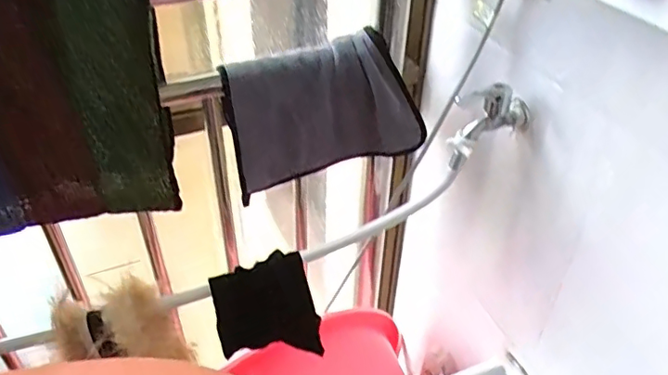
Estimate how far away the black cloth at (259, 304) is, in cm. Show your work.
Edges: (216, 317), (320, 317)
Physical span ≈ 13.4 cm
Apparent span = 320 − 216 = 104 px
Focal length ≈ 550 px
Depth = focal length × physical span ÷ apparent span = 550 × 13.4 ÷ 104 = 70.9 cm
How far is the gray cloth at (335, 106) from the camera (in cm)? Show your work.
Edges: (232, 140), (405, 84)
Physical span ≈ 24.0 cm
Apparent span = √((405 − 232)² + (140 − 84)²) = 182 px
Depth = focal length × physical span ÷ apparent span = 550 × 24.0 ÷ 182 = 72.5 cm
